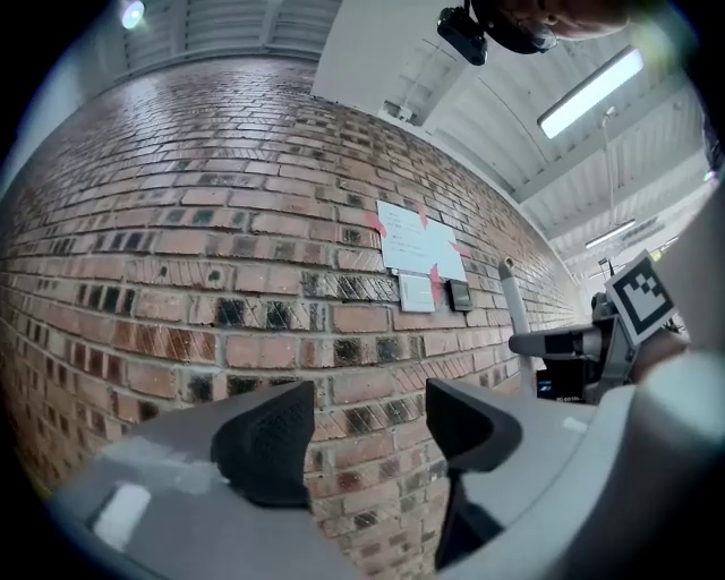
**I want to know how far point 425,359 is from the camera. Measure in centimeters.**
Maybe 34.6 cm.

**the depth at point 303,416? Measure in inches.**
Its depth is about 2.8 in.

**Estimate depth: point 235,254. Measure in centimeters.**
25.7 cm, roughly.

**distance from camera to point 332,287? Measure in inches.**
12.4 in, roughly.

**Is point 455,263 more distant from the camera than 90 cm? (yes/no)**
No.

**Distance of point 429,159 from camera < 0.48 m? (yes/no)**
No.

